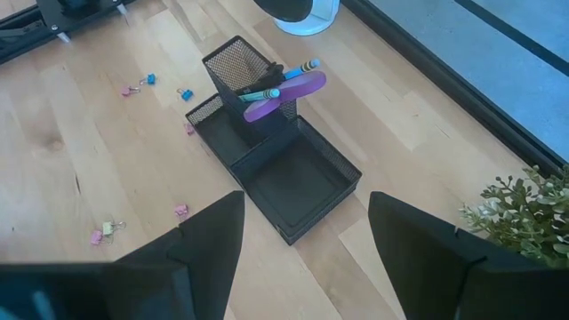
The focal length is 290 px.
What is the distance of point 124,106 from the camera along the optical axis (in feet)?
1.406

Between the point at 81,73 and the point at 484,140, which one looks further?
the point at 81,73

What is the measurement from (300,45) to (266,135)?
0.604 feet

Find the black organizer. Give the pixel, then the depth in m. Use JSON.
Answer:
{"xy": [276, 160], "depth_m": 0.370}

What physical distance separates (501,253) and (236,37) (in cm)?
32.9

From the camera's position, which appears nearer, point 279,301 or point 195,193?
point 279,301

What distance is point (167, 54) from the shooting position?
46.3 cm

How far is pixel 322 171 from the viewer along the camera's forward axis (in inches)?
14.18

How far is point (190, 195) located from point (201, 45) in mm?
252

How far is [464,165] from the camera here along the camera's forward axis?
1.161 ft

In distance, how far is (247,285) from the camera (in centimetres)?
31.6

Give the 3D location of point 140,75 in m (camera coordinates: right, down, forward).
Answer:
(-0.226, -0.134, 0.450)

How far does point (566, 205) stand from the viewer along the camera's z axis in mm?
178

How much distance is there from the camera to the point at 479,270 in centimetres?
5.5

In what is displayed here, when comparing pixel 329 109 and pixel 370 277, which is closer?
pixel 370 277

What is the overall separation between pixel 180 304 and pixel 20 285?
2.6cm

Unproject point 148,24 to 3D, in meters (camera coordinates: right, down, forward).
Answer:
(-0.235, -0.236, 0.495)

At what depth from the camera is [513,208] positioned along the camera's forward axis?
20.0 centimetres
